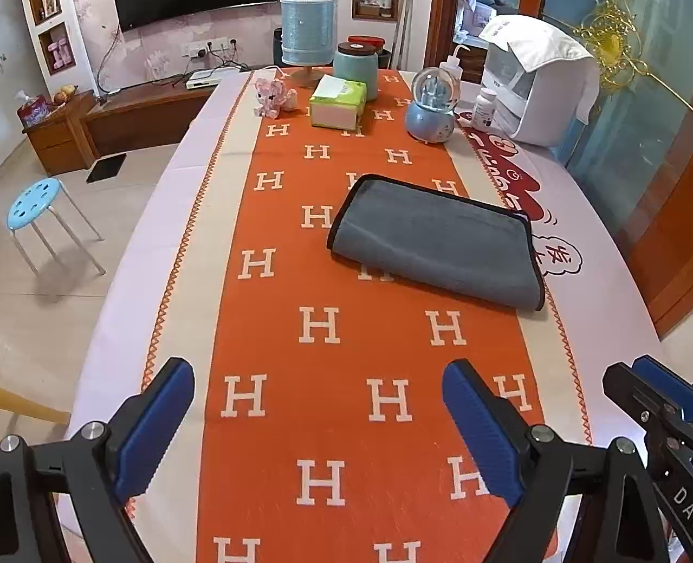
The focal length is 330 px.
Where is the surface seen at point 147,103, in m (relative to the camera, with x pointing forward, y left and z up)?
(1.606, 1.234, 1.126)

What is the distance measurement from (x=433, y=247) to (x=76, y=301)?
1547 millimetres

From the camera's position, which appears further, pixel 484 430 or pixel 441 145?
pixel 441 145

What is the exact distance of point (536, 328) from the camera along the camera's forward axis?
15.36 inches

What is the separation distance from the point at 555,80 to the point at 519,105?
11.5cm

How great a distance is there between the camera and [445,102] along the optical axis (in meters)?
0.566

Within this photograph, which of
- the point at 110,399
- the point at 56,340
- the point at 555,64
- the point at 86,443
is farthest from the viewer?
the point at 56,340

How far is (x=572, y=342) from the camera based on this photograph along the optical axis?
0.379 metres

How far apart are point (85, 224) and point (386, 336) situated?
188.2 centimetres

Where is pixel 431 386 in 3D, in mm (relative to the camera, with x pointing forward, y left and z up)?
(340, -92, -113)

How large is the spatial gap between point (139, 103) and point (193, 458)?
2183mm

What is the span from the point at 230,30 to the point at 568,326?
234.2 cm

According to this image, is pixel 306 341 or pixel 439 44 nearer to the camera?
pixel 306 341

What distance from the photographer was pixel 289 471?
0.278 m

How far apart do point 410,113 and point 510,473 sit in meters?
0.666

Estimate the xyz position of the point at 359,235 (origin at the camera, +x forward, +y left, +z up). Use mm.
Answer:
(421, -17, 57)

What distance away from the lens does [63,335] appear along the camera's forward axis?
3.494 ft

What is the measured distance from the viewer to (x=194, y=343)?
1.140ft

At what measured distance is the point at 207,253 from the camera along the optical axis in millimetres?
423

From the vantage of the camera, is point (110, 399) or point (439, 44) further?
point (439, 44)

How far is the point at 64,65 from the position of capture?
1368mm

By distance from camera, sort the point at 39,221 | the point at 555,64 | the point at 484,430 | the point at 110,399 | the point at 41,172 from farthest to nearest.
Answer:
the point at 41,172 → the point at 39,221 → the point at 555,64 → the point at 110,399 → the point at 484,430

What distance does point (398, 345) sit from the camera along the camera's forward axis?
36.6cm
